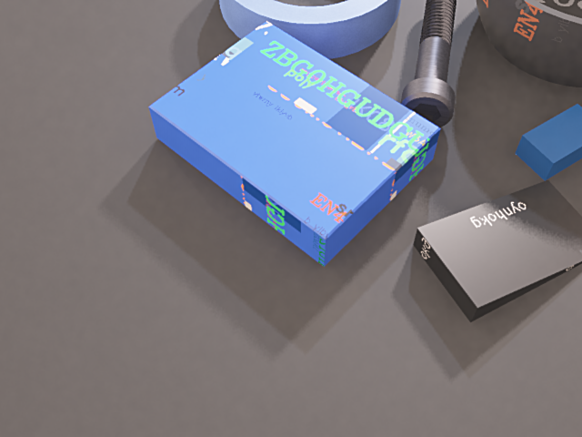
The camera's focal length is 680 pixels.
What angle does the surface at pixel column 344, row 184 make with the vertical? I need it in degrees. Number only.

90

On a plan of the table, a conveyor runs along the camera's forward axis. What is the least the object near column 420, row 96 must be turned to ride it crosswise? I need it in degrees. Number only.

78

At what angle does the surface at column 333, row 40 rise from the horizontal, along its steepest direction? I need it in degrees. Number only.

90

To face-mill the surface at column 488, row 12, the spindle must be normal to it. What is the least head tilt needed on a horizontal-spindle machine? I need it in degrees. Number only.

14

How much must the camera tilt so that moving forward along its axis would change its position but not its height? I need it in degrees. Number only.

56

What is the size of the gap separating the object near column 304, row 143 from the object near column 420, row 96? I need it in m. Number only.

0.005

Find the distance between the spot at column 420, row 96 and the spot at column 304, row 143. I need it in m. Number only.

0.060

